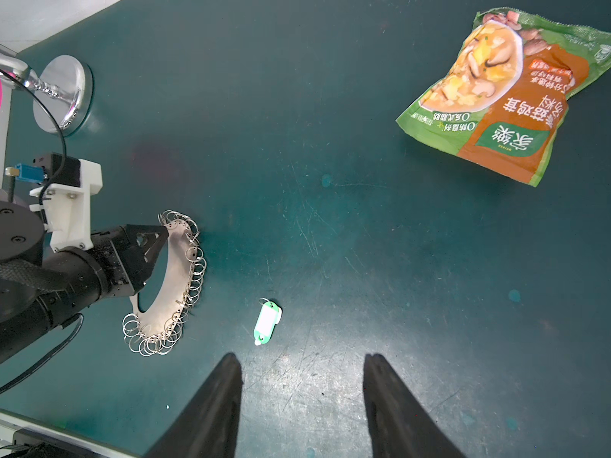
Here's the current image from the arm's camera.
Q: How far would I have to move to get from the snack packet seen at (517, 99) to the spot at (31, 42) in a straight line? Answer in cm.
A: 98.8
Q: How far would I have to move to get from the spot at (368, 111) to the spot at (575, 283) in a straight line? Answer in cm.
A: 24.8
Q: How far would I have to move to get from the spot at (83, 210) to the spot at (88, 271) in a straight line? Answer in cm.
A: 5.8
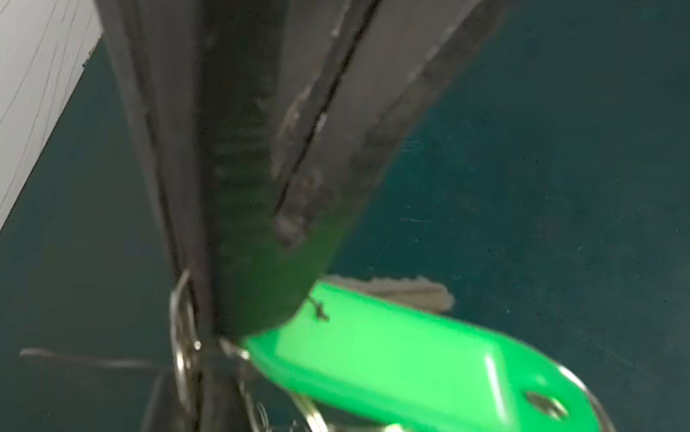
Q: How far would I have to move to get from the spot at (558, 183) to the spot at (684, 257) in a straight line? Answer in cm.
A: 8.2
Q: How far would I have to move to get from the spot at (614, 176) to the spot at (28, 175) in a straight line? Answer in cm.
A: 63.9
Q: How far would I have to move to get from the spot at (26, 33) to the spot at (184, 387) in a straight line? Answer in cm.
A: 70.4
